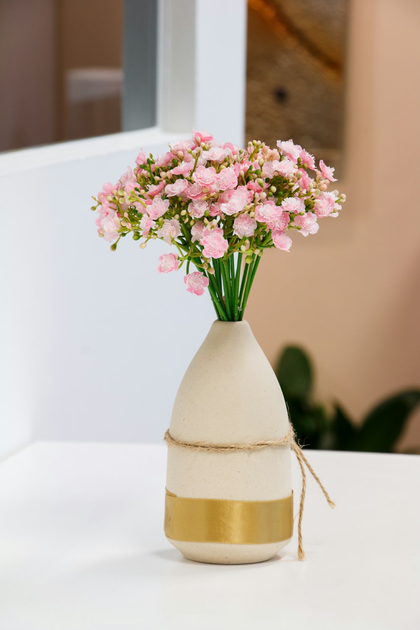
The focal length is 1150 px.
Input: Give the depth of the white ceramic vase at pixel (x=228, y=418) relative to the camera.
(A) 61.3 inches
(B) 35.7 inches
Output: (B)
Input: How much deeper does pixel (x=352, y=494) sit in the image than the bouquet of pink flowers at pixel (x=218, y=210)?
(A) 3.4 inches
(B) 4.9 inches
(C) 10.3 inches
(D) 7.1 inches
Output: (C)
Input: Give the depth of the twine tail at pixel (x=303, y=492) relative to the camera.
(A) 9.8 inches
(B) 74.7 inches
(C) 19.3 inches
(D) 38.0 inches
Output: (D)
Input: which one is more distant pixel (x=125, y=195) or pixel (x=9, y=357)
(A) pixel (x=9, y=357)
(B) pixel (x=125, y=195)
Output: (A)
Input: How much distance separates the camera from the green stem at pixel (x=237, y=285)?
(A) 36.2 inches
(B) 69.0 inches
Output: (A)
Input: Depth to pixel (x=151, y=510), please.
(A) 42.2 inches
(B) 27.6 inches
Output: (A)
